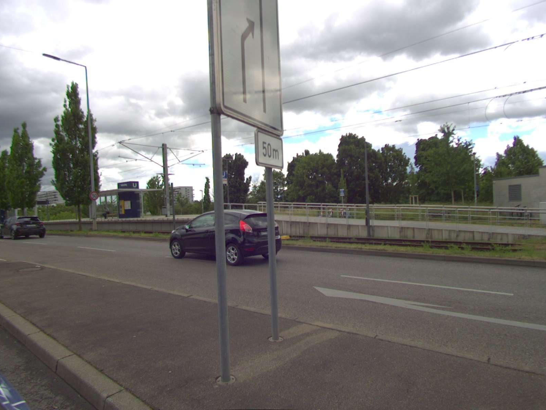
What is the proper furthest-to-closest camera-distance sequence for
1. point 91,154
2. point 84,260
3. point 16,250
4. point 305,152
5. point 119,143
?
point 305,152
point 119,143
point 91,154
point 16,250
point 84,260

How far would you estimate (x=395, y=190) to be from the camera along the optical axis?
47.7 metres

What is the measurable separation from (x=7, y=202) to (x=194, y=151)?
17.5 metres

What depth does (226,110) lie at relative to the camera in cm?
264

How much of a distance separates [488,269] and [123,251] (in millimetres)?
11581

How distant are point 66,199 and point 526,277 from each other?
85.9 feet

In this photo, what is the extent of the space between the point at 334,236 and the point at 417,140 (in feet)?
102

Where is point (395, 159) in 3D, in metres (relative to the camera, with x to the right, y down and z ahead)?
(16.26, -5.91, 45.96)

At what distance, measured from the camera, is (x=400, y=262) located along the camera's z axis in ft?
29.5

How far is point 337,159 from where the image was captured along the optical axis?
4476 centimetres

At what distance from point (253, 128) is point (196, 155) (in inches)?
1218

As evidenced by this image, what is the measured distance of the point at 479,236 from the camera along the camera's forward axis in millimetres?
14715

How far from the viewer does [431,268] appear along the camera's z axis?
26.7 ft

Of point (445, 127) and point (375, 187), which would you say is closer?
point (445, 127)

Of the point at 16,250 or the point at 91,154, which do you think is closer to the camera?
the point at 16,250

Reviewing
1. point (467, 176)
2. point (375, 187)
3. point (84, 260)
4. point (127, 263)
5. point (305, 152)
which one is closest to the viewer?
point (127, 263)

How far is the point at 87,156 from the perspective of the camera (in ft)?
80.7

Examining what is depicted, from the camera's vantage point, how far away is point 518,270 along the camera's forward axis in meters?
7.53

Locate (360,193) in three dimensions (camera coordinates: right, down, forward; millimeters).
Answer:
(12153, -1597, 47737)

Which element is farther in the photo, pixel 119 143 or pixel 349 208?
pixel 119 143

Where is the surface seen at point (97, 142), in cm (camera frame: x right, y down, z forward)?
(-1369, -475, 2605)

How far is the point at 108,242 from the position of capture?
17041 millimetres

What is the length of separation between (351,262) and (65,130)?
23545 mm
